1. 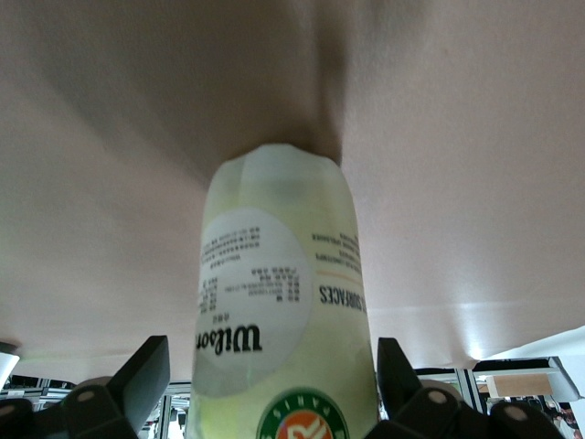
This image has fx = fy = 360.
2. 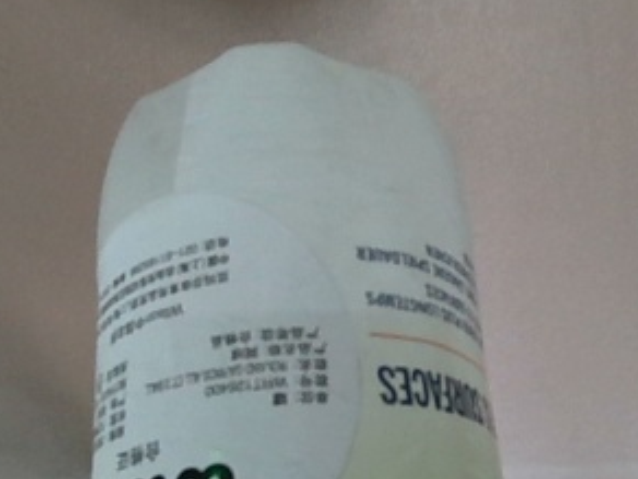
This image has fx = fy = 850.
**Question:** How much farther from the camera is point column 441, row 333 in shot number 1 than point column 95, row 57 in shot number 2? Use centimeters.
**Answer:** 36.4

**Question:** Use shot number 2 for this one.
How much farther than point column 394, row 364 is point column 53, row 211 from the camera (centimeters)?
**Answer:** 16.9

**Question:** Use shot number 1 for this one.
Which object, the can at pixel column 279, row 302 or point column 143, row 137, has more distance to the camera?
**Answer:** point column 143, row 137

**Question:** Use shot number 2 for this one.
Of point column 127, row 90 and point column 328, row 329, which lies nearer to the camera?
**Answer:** point column 328, row 329

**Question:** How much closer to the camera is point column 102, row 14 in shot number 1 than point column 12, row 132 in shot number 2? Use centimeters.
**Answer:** 15.6

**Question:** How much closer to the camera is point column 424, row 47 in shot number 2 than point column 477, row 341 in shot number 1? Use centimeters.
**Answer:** 47.1

